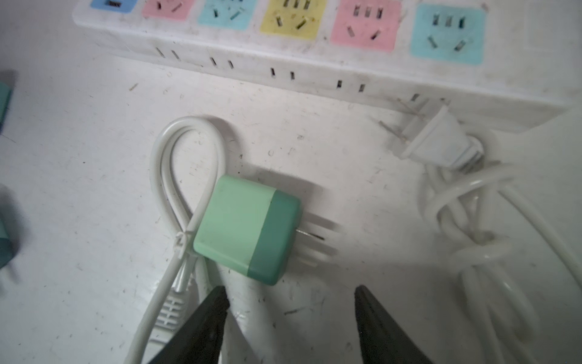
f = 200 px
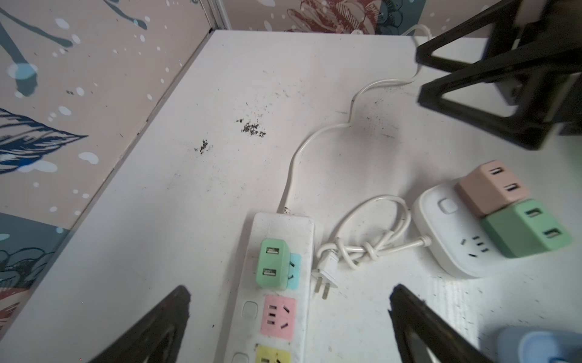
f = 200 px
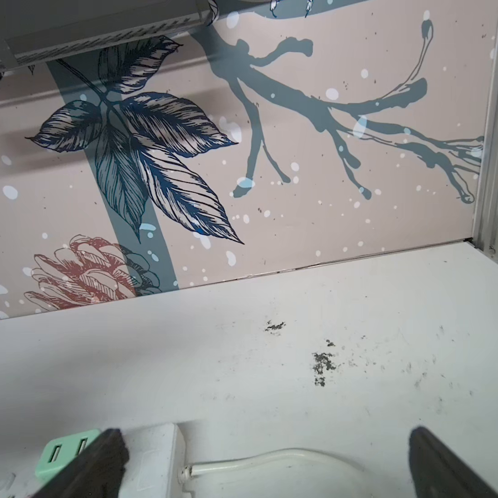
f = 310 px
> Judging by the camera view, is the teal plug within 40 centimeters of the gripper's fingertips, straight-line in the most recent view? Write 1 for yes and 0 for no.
1
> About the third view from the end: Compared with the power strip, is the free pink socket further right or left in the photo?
left
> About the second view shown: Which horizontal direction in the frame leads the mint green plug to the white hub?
right
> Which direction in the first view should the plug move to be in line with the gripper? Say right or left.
left
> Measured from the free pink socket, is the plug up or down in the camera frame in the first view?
down
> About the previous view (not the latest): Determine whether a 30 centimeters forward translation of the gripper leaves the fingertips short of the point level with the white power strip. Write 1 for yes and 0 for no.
0
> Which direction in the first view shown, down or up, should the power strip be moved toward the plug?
down
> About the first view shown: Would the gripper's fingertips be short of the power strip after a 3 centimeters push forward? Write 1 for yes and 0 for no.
1
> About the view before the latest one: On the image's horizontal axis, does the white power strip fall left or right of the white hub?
left
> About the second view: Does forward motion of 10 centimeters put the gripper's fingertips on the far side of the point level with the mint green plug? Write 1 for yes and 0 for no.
1
